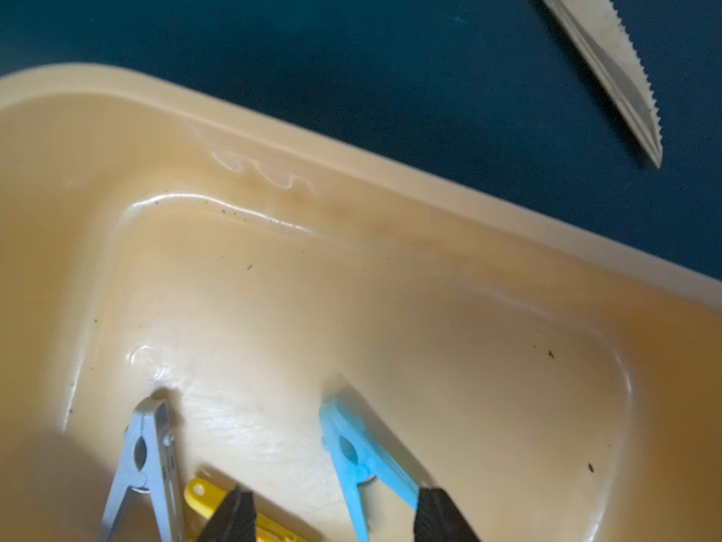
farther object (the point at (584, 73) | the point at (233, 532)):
point at (584, 73)
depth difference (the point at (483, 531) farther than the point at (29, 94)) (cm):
8
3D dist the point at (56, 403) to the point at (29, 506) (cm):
3
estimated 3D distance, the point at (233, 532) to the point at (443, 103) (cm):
15
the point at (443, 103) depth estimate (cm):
17
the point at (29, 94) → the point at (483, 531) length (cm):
20
